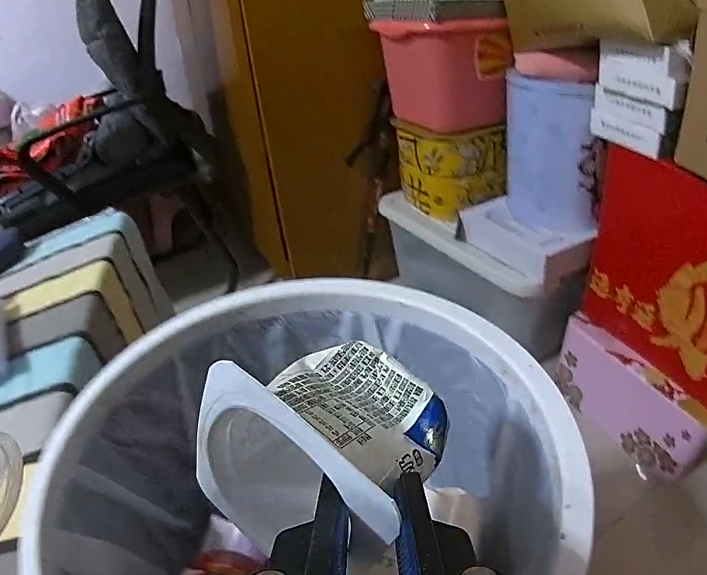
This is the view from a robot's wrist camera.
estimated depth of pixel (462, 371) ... 23.3 centimeters.
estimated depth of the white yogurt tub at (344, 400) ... 13.7 centimeters.
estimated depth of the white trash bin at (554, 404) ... 17.7 centimeters.
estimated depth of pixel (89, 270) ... 35.2 centimeters.
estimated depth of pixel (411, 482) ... 10.7 centimeters.
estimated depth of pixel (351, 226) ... 104.2 centimeters.
